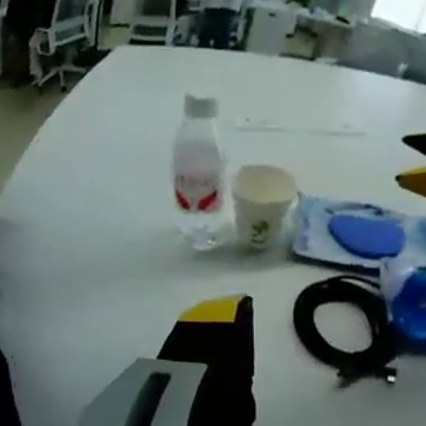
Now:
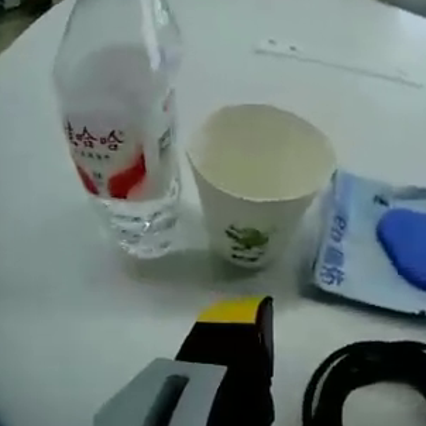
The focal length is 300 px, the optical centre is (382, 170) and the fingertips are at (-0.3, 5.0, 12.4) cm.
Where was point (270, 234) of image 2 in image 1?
[270, 224]
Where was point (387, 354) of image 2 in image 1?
[339, 286]
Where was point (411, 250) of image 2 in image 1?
[349, 236]
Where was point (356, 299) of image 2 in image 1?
[317, 258]
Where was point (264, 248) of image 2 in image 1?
[267, 234]
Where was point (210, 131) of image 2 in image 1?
[239, 179]
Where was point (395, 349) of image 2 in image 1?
[343, 283]
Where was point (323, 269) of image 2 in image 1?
[298, 245]
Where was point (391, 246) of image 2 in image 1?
[337, 234]
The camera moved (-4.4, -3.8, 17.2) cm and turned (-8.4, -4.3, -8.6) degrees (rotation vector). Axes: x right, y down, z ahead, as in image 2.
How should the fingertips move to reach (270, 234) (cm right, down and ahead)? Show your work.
Match in image 1: (270, 224)
Lens distortion: large, but it has little effect on this depth
With the camera's turn undone = (270, 224) rotated by (8.4, 4.3, 8.6) degrees = (293, 164)
Shift in y = 164 - 234 = -70 px
Pixels from centre = 164 - 170 = -6 px
Depth = (focal length * move down - pixels from centre * move ahead) / shift = (300 * (-3.8) - (-6) * 17.2) / (-70) = (-1140 - (-103.2)) / (-70) = -1036.8 / (-70) = 14.8 cm
Right of the camera ≈ -6.0 cm
Down from the camera ≈ 3.4 cm
From the fingertips = (right, down, depth) - fingertips = (-6.0, 3.4, 14.8) - (-0.3, 5.0, 12.4) = (-5.7, -1.6, 2.4) cm
Is that point where the fingertips would close? no
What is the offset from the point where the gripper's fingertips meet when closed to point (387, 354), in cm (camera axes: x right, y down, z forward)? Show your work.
Match in image 1: (339, 286)
Lens distortion: too large to triangulate
Estimated depth ≈ 15.5 cm
Right of the camera ≈ 0.3 cm
Down from the camera ≈ 11.0 cm
From the fingertips = (right, down, depth) - fingertips = (0.3, 11.0, 15.5) - (-0.3, 5.0, 12.4) = (0.6, 6.0, 3.1) cm
Is that point where the fingertips would close? no
